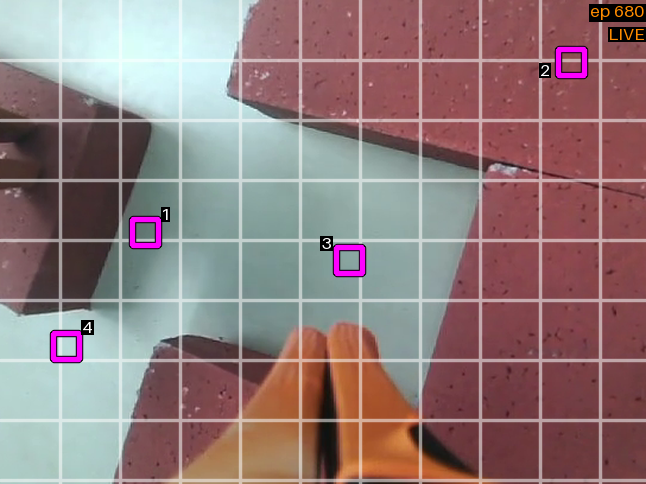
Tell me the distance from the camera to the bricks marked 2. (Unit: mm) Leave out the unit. 216
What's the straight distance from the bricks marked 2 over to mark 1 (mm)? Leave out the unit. 240
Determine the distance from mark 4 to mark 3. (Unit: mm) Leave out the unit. 185
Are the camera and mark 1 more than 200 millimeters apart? yes
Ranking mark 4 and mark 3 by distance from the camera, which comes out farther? mark 4
